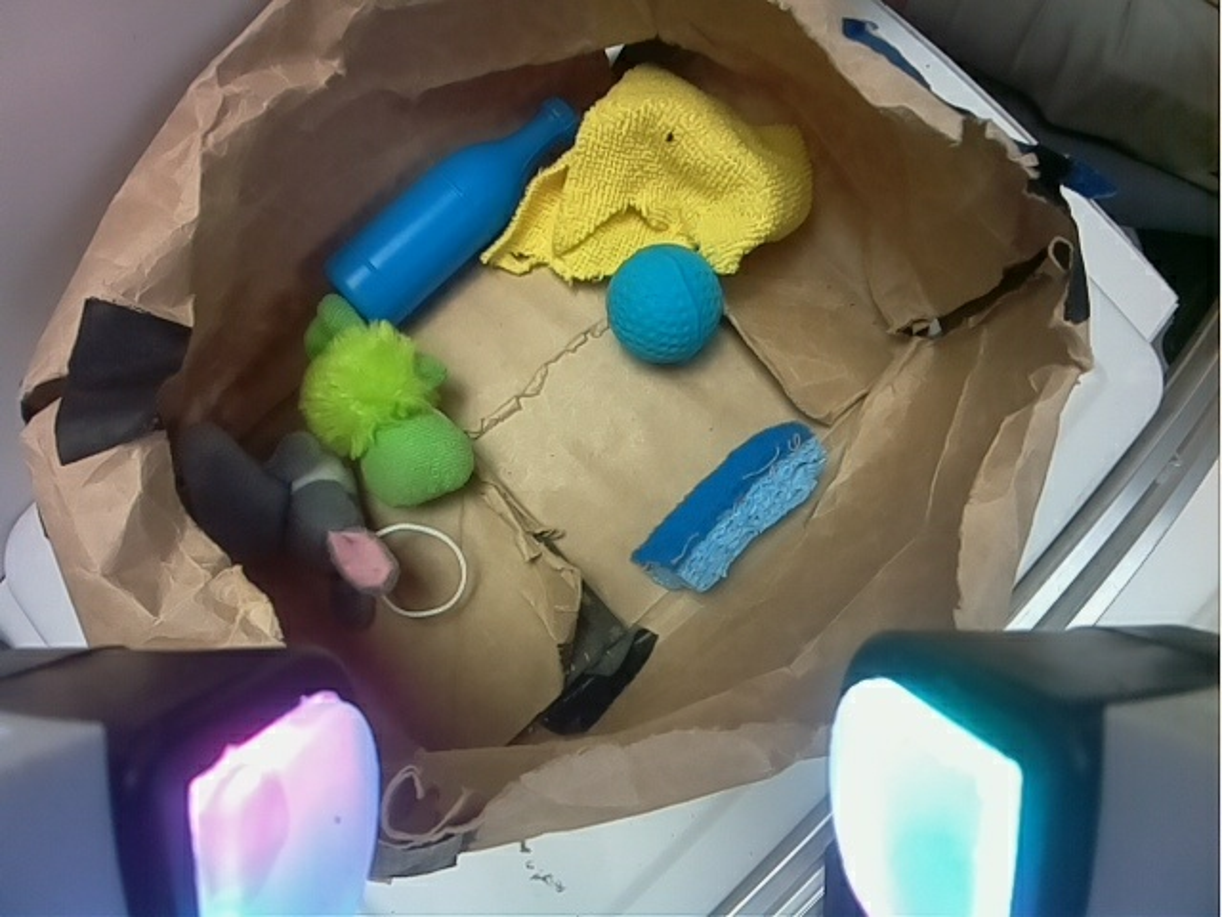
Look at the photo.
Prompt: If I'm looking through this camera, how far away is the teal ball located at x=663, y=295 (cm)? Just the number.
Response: 20

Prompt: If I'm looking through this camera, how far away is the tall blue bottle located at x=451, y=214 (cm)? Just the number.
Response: 22

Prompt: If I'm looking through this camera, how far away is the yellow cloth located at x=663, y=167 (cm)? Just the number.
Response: 22

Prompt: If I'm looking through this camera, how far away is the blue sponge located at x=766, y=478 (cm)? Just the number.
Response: 21

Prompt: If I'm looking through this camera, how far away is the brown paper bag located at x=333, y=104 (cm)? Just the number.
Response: 19

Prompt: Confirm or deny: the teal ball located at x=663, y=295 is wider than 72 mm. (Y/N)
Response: N.

